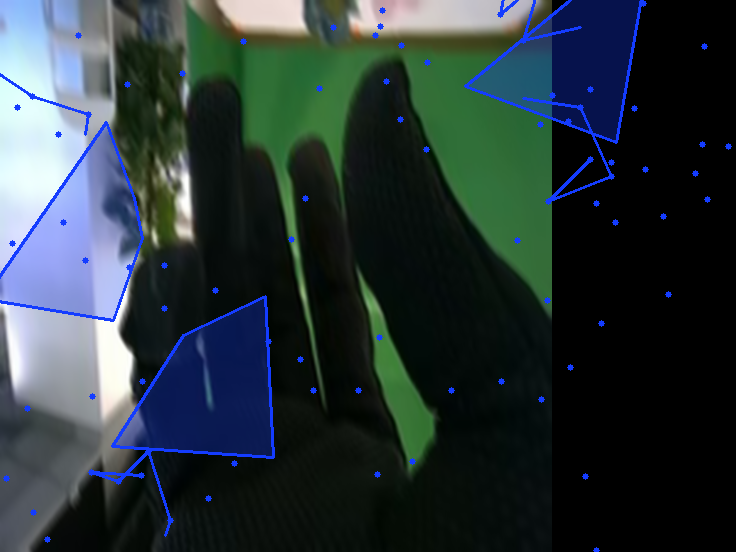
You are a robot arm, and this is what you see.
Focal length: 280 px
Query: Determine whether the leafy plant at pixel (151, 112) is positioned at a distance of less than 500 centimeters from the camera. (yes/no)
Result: yes
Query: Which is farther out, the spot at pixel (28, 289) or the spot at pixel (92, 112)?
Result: the spot at pixel (28, 289)
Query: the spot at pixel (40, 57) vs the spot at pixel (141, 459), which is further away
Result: the spot at pixel (141, 459)
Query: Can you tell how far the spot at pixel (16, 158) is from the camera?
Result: 241 centimeters
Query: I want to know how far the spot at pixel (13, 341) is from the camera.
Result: 270 centimeters
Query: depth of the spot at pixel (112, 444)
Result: 284 centimeters
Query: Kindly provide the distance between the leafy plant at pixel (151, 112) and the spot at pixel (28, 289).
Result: 151 centimeters
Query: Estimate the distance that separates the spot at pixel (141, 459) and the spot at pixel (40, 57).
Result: 241 centimeters
